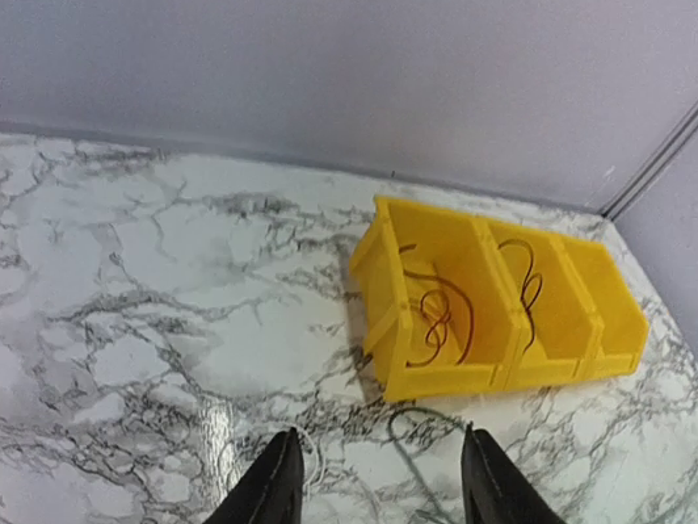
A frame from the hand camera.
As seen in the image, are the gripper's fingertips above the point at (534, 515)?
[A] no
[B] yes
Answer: [B] yes
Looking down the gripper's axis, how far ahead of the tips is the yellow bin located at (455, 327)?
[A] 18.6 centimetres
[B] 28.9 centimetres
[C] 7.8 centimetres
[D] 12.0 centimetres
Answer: [B] 28.9 centimetres
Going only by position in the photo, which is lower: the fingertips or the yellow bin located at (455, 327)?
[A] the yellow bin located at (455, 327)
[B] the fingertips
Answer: [B] the fingertips
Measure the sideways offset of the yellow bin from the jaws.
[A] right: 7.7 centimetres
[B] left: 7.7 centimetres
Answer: [A] right: 7.7 centimetres
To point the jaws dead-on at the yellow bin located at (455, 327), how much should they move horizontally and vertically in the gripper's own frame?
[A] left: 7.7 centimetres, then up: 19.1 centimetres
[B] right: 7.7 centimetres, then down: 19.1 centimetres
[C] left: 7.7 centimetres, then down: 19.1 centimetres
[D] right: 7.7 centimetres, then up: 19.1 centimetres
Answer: [B] right: 7.7 centimetres, then down: 19.1 centimetres
